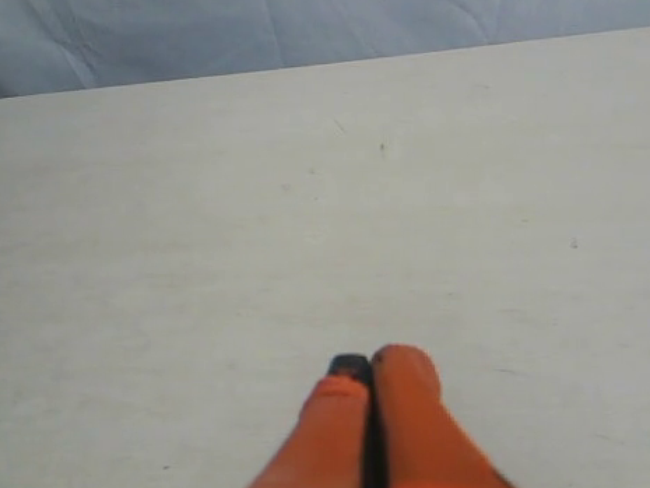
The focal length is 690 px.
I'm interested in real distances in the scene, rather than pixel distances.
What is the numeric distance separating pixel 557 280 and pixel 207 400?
194 millimetres

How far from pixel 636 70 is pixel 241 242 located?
0.338 metres

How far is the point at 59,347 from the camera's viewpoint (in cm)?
40.8

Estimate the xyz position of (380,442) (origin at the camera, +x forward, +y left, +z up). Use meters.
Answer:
(0.101, -0.008, -0.029)

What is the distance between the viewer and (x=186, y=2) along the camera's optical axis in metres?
0.767

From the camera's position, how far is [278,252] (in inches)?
17.21

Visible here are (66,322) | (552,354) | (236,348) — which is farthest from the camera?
(66,322)

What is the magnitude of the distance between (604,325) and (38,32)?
29.46 inches

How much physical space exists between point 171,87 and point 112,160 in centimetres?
13.1

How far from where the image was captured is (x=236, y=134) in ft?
1.878

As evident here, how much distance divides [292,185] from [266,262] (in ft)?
0.274

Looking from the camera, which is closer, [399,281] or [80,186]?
[399,281]

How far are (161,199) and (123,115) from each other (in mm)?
167

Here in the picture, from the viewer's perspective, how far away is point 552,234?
399 millimetres

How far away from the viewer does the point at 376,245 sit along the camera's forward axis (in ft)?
1.385

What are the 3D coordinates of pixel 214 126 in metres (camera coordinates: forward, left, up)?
(0.592, 0.094, 0.100)

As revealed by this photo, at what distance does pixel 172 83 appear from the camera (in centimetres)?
68.4

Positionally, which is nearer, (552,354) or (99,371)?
(552,354)

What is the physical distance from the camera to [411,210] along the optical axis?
17.50 inches

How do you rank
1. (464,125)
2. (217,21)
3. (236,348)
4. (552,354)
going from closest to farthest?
1. (552,354)
2. (236,348)
3. (464,125)
4. (217,21)

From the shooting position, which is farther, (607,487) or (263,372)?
(263,372)

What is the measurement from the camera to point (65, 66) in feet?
2.831

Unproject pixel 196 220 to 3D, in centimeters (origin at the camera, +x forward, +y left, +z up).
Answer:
(48.4, 8.9, 1.7)
